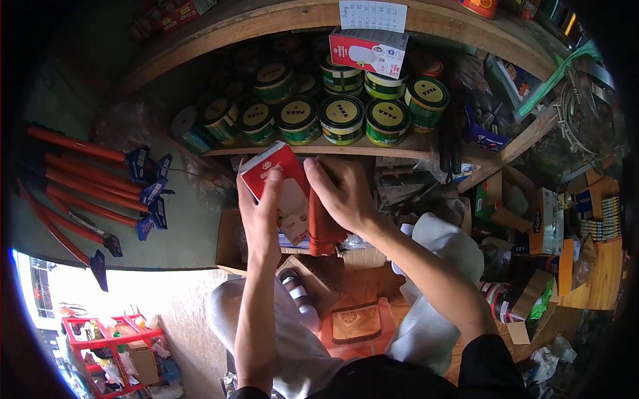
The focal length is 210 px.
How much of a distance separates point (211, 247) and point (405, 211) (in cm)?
80.1

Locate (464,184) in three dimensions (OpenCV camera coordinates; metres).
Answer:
(0.545, -0.072, 0.654)

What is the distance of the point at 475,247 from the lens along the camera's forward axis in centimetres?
29.0

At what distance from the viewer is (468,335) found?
0.19m

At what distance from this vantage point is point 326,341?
53.1 centimetres

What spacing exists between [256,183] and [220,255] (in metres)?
0.71

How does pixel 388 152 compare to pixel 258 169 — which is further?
pixel 388 152

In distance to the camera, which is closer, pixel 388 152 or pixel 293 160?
pixel 293 160

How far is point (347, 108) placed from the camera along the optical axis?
42.1 centimetres

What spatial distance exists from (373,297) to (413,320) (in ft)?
1.92

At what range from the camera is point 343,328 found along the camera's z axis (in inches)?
34.43

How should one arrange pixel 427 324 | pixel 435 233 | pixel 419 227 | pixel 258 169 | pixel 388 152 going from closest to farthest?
pixel 258 169 < pixel 427 324 < pixel 435 233 < pixel 388 152 < pixel 419 227

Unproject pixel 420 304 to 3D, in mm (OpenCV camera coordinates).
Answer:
(187, 195, 326)

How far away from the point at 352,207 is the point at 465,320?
247 mm

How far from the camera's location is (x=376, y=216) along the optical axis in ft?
0.85

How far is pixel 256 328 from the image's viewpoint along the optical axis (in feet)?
0.81

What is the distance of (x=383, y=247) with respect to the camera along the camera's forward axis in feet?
0.84

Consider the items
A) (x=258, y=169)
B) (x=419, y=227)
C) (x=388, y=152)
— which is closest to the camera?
(x=258, y=169)

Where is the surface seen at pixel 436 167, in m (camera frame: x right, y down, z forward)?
(0.288, -0.092, 0.458)

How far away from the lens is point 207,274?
105.7cm

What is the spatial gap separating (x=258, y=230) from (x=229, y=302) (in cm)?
17.1

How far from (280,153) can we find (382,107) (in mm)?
300

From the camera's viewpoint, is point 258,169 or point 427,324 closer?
point 258,169
